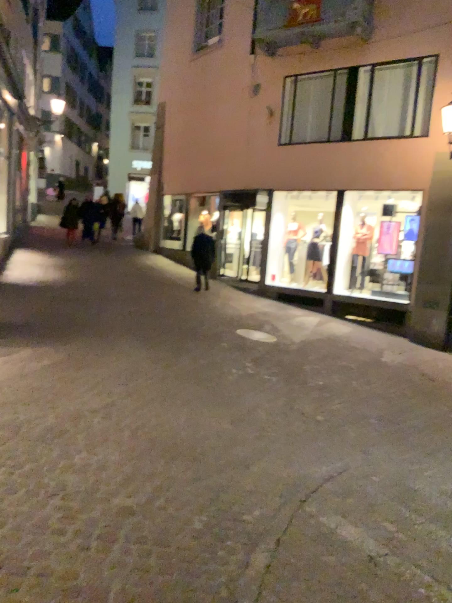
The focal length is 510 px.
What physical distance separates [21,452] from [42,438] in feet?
0.82

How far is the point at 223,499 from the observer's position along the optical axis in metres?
2.97

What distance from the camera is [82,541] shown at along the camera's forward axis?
2.30m

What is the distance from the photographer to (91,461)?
10.3 feet

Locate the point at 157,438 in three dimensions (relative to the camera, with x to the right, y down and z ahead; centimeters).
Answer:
(-49, 104, 369)

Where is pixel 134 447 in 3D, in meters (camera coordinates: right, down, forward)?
(-0.62, 1.04, 3.45)

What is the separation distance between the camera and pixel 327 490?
11.2 feet

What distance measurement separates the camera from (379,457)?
4.39 metres

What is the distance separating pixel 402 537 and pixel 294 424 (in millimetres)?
1879

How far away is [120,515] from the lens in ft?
8.42

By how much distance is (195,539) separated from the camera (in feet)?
8.16

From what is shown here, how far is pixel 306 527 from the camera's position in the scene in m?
2.81

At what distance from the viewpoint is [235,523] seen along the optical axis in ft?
8.93

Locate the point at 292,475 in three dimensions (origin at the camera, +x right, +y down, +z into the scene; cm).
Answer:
(47, 127, 355)
